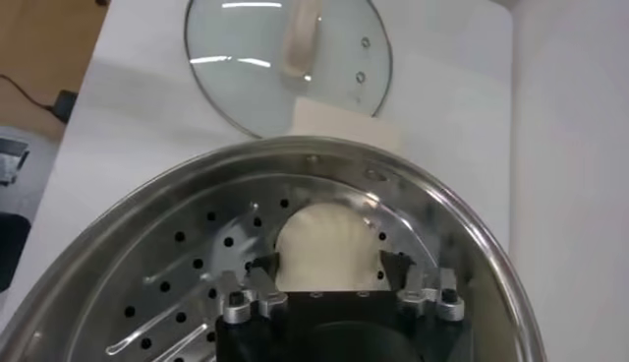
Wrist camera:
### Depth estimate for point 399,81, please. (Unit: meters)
0.474

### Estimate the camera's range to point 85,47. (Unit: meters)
1.037

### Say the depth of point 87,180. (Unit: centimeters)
35.1

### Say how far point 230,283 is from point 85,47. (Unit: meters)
1.225

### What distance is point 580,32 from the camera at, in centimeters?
45.7

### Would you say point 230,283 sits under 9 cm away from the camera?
No.

